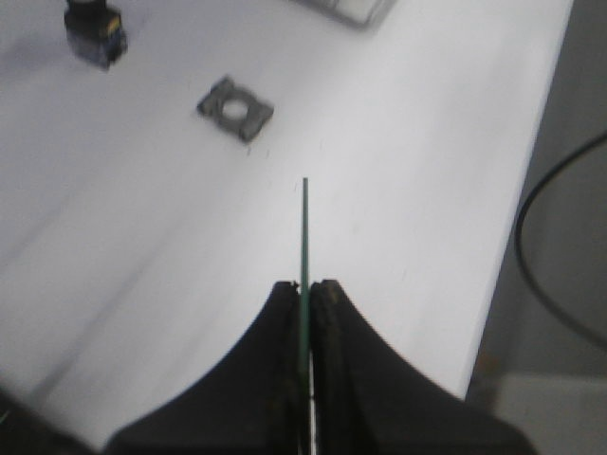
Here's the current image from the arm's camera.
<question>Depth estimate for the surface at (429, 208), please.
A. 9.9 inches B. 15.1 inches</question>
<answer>B. 15.1 inches</answer>
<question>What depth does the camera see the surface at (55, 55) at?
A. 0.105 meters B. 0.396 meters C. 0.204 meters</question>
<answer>B. 0.396 meters</answer>
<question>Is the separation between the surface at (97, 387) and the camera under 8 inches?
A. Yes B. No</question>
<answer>B. No</answer>
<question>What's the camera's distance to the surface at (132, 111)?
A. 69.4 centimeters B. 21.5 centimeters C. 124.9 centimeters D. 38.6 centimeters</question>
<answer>D. 38.6 centimeters</answer>
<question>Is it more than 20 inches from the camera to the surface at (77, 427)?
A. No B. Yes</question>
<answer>A. No</answer>
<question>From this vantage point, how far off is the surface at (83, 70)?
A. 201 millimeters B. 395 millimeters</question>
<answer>B. 395 millimeters</answer>
